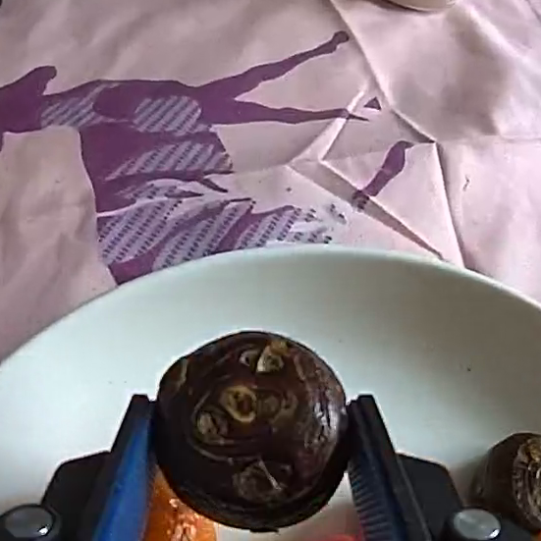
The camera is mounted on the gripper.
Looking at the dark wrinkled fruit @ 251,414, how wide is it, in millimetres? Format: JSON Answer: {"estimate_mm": 36}
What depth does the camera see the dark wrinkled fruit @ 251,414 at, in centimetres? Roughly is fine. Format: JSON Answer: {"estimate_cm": 11}
